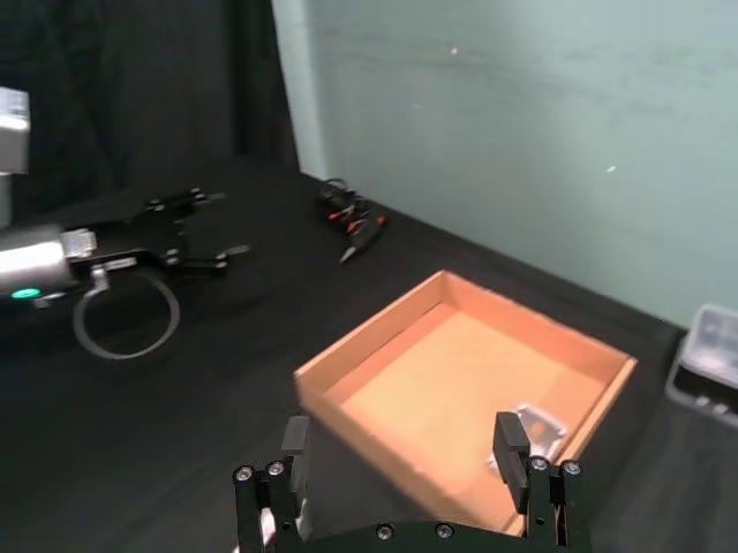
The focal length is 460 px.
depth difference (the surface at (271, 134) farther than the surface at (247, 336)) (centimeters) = 59.5
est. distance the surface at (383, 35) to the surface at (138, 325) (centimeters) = 73.7
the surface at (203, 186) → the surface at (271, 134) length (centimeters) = 33.7
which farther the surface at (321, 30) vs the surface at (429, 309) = surface at (321, 30)
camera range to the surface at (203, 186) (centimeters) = 78.1
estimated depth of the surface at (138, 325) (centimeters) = 48.1
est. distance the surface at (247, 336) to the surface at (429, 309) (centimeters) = 19.4
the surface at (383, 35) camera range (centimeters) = 90.4
